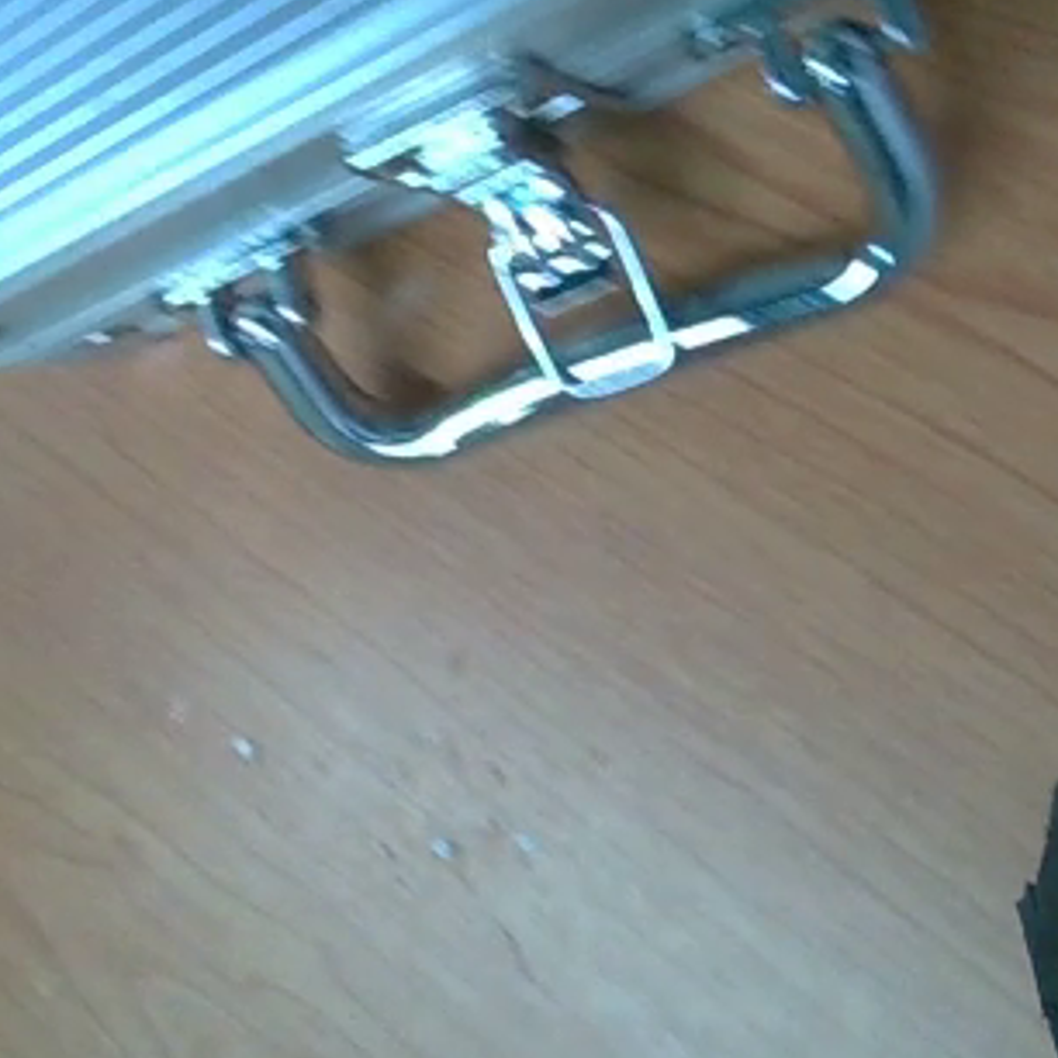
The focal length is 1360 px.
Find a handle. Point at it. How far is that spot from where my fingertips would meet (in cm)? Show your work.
Where the fingertips would meet: pixel (393, 809), depth ≈ 9.5 cm
Handle: pixel (257, 316), depth ≈ 21.5 cm
Ahead = object depth - fingertip depth = 21.5 - 9.5 = 12.0 cm
Right of the fingertips ≈ -2.0 cm
Down from the fingertips ≈ -3.6 cm
Total distance = √(ahead² + right² + down²) = √(12.0² + (-2.0)² + (-3.6)²) = 12.7 cm
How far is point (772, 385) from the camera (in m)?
0.198
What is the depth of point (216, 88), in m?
0.181
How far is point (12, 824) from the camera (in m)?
0.278
